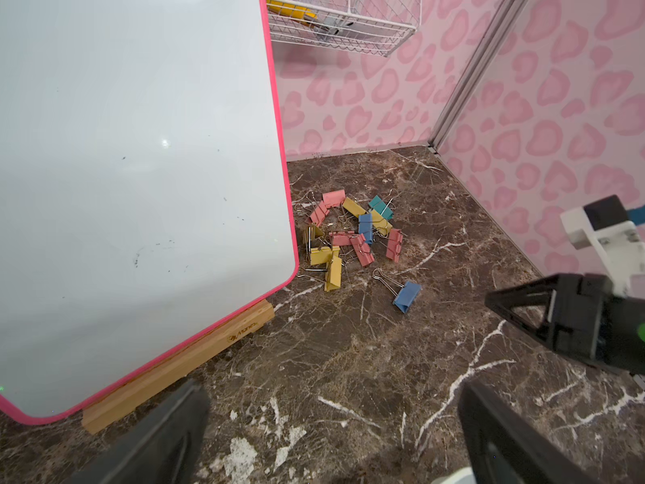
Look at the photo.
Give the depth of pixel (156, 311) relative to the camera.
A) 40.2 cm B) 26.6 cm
B) 26.6 cm
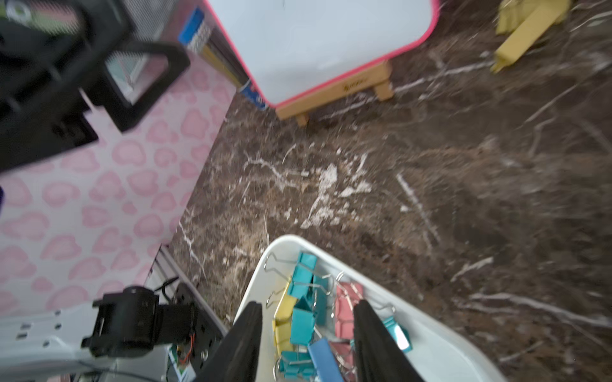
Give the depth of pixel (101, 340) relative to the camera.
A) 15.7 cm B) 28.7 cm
B) 28.7 cm
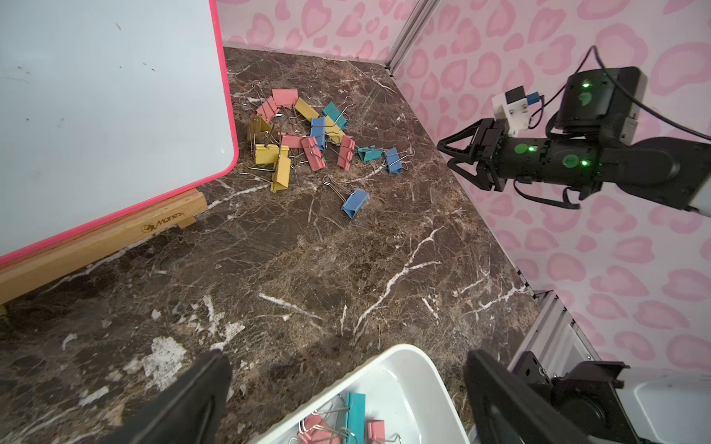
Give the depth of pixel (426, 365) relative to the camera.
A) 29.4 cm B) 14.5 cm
A) 29.4 cm
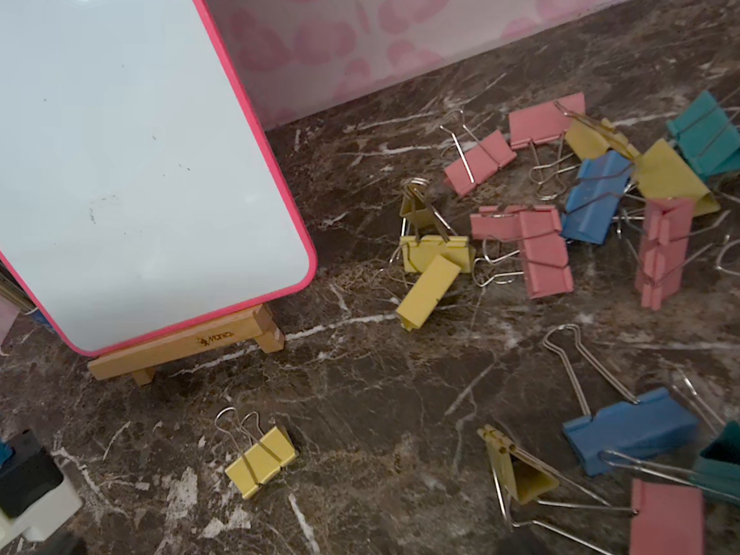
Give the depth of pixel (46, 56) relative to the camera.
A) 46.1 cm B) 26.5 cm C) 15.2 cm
B) 26.5 cm
